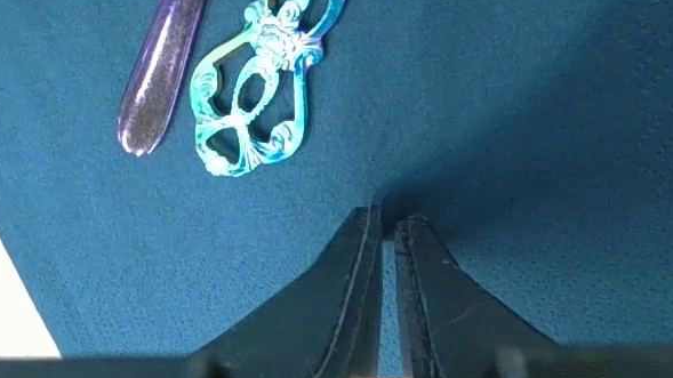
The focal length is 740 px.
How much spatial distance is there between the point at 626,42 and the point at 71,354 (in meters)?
0.178

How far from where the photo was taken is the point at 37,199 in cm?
19.5

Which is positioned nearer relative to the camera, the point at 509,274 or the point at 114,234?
the point at 509,274

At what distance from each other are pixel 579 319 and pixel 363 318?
57 mm

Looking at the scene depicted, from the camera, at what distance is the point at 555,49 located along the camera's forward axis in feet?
0.392

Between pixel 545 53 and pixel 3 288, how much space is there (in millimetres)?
174

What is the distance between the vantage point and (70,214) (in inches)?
7.56

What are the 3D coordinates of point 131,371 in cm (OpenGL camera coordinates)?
(-0.9, -0.8, -3.5)

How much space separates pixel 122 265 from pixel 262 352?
0.121 meters

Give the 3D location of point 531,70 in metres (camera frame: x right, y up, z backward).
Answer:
(0.034, 0.020, -0.123)

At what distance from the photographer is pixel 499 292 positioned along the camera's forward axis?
151 millimetres

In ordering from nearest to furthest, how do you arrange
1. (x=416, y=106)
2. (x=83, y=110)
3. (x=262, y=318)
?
(x=262, y=318) < (x=416, y=106) < (x=83, y=110)

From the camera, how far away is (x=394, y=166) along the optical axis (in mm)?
145

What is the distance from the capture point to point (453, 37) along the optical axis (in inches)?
4.96

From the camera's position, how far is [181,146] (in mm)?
165

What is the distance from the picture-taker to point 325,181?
0.154 m

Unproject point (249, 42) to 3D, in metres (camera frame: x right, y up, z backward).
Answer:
(-0.016, 0.028, -0.143)

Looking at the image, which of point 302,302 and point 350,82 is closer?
point 302,302

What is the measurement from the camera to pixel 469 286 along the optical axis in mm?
102

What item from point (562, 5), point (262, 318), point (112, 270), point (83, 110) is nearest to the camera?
point (262, 318)

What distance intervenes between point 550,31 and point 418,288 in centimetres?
4.9

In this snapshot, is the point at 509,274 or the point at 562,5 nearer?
the point at 562,5

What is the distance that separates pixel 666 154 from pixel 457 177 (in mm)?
38
